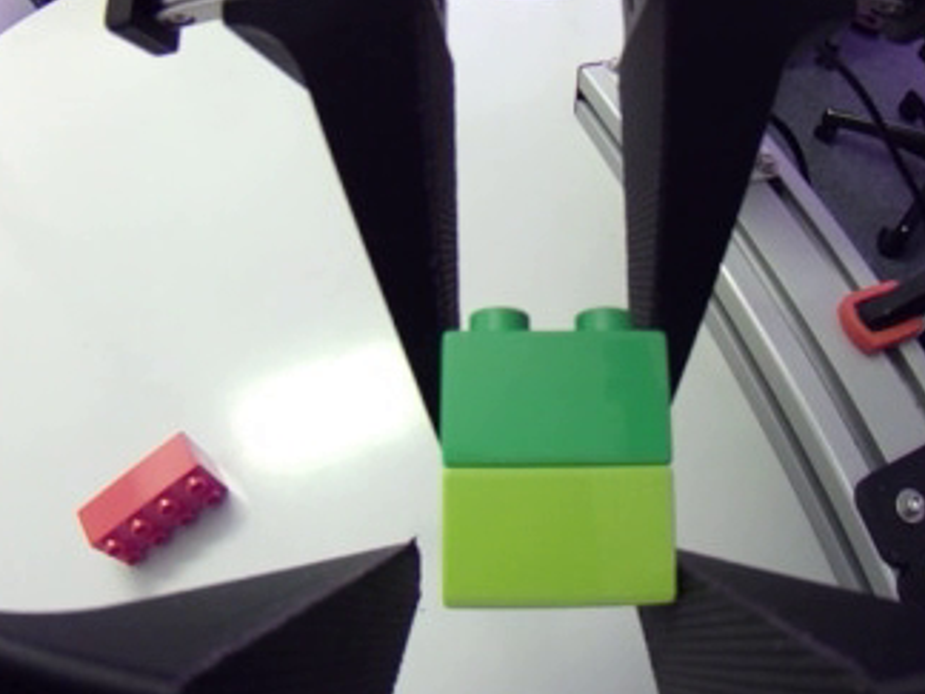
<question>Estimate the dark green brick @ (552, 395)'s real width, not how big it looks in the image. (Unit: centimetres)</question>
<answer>1.8 cm</answer>
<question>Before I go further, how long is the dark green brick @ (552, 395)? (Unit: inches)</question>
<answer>1.2 in</answer>
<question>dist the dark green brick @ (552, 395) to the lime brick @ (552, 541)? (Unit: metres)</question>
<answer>0.020 m</answer>
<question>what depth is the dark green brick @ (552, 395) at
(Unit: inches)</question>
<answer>3.5 in</answer>
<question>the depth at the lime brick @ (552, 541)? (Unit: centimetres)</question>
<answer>8.7 cm</answer>
